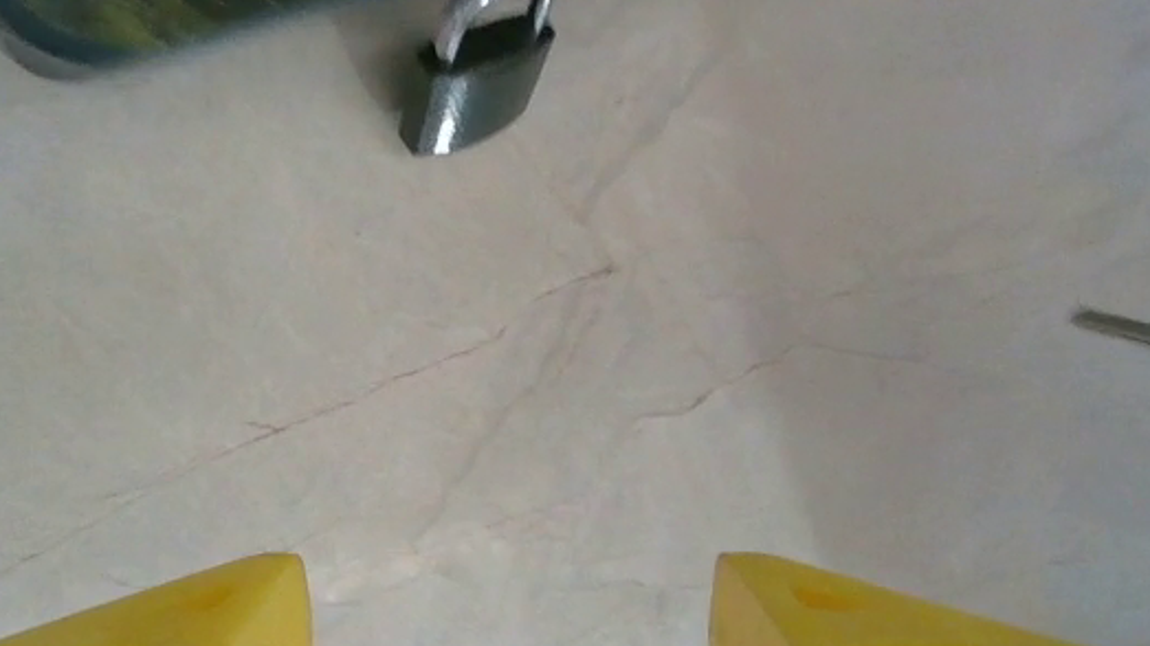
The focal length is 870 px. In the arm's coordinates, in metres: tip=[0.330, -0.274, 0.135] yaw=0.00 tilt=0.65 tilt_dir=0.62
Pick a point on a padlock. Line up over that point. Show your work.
Padlock: pixel (480, 67)
Where the gripper would land: (235, 392)
Offset right in the picture ≈ 0.043 m
Offset up in the picture ≈ 0.069 m
Picture right, in the arm's axes = (cos(yaw), sin(yaw)) = (cos(0.00), sin(0.00)) = (1.000, 0.000)
Picture up, in the arm's axes = (-sin(yaw), cos(yaw)) = (0.000, 1.000)
Move = offset right × picture right + offset up × picture up = 0.043 × (1.000, 0.000) + 0.069 × (0.000, 1.000) = (0.043, 0.069) m
Goal = tip + move = (0.330, -0.274) + (0.043, 0.069) = (0.373, -0.205) m
Distance to move = √(0.043² + 0.069²) = 0.081 m
Already lined up (within 0.02 m)? 0.081 ≥ 0.02, so no
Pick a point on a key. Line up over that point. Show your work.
Key: pixel (1148, 335)
Where the gripper would land: (235, 392)
Offset right in the picture ≈ 0.406 m
Offset up in the picture ≈ -0.024 m (measured in the arm's xy plane; from this camera angle, the point appears above the landing spot)
Picture right, in the arm's axes = (cos(yaw), sin(yaw)) = (cos(0.00), sin(0.00)) = (1.000, 0.000)
Picture up, in the arm's axes = (-sin(yaw), cos(yaw)) = (0.000, 1.000)
Move = offset right × picture right + offset up × picture up = 0.406 × (1.000, 0.000) + (-0.024) × (0.000, 1.000) = (0.406, -0.024) m
Goal = tip + move = (0.330, -0.274) + (0.406, -0.024) = (0.736, -0.298) m
Distance to move = √(0.406² + (-0.024)²) = 0.407 m
Already lined up (within 0.02 m)? 0.407 ≥ 0.02, so no
